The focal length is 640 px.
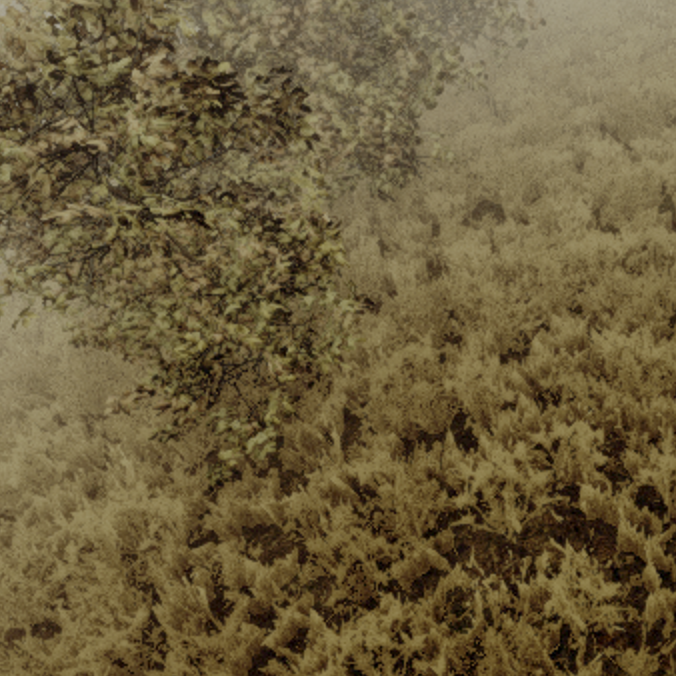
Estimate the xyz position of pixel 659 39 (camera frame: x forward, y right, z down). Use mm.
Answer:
(10055, 5458, -5086)

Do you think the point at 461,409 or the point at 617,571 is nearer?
the point at 617,571

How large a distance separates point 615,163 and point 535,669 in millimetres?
5623

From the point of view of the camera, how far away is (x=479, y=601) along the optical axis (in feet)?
12.5

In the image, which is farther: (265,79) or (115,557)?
(115,557)

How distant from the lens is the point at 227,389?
5.84 metres

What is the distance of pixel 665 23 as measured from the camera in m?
10.4

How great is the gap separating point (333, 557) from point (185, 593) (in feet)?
3.54

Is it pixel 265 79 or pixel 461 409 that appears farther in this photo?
pixel 461 409

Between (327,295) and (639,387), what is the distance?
7.63 ft

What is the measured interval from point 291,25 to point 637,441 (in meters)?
4.84

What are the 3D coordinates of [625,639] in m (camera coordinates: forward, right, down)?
(3.60, 1.61, 1.65)

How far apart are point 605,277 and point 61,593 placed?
5015 millimetres

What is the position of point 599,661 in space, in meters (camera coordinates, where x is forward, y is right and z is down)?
(3.57, 1.44, 1.74)

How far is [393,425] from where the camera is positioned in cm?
506

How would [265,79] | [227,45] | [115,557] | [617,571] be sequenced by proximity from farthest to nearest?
[227,45] > [115,557] > [617,571] > [265,79]

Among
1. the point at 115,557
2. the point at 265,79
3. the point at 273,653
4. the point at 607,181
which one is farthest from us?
the point at 607,181

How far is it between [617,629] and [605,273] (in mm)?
3255

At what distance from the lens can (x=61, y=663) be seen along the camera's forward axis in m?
4.10

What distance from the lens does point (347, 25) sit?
6.49 metres

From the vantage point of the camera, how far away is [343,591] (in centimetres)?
403

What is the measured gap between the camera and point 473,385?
193 inches

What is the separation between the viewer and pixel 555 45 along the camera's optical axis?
1059 centimetres
